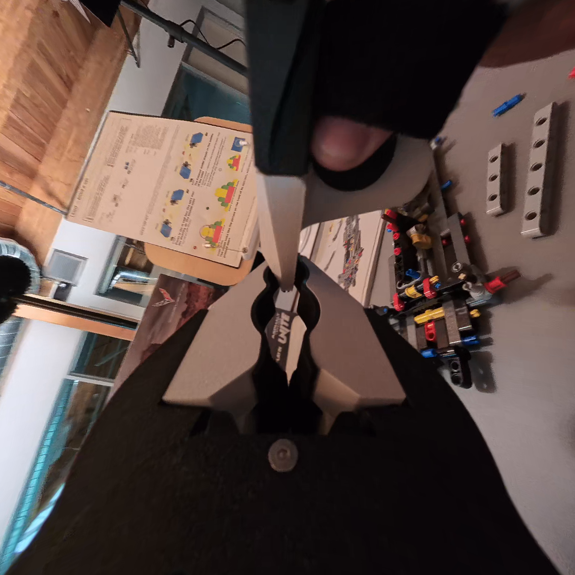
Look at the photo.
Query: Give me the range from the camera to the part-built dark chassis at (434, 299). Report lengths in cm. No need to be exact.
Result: 17 centimeters.
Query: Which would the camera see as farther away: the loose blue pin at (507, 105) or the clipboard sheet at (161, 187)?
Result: The clipboard sheet.
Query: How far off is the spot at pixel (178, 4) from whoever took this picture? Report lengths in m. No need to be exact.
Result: 3.66 meters.
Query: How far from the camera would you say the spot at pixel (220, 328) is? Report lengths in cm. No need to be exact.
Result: 9 centimeters.
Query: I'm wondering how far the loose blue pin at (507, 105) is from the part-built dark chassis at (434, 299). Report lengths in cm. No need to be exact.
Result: 15 centimeters.
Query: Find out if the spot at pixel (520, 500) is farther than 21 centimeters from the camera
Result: Nope.
